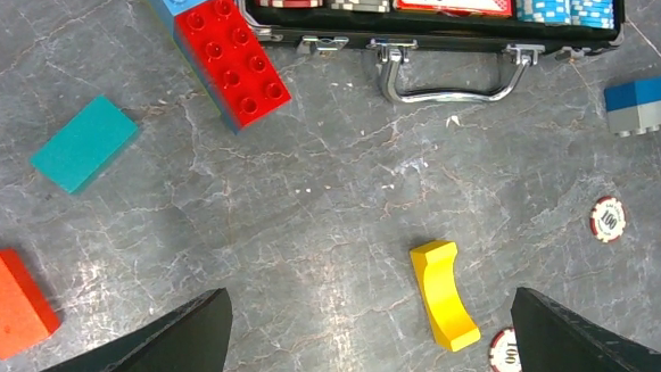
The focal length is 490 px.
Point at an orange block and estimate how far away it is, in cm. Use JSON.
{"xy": [1, 302], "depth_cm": 24.6}
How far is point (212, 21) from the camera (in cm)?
25.5
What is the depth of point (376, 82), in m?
0.343
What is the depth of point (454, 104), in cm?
36.8
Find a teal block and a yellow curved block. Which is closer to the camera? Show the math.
Teal block: pixel (83, 142), depth ≈ 25.6 cm
Yellow curved block: pixel (444, 296), depth ≈ 36.4 cm
Depths: 25.6 < 36.4
Closer: teal block
